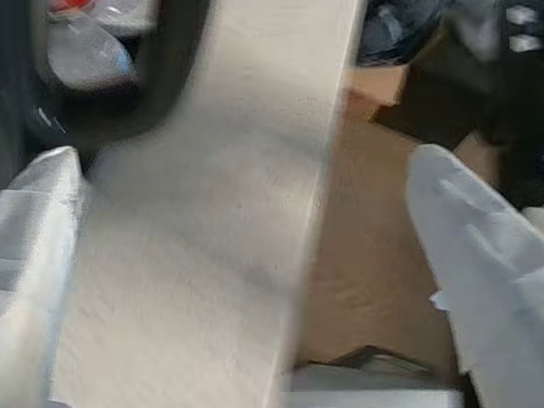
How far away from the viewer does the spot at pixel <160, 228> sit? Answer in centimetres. 32.4
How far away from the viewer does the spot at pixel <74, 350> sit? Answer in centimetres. 26.9
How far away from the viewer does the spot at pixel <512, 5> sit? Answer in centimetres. 60.9
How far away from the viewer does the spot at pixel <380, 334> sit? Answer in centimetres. 130.6
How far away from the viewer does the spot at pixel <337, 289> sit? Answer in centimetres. 133.3
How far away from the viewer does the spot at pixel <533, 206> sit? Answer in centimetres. 44.4
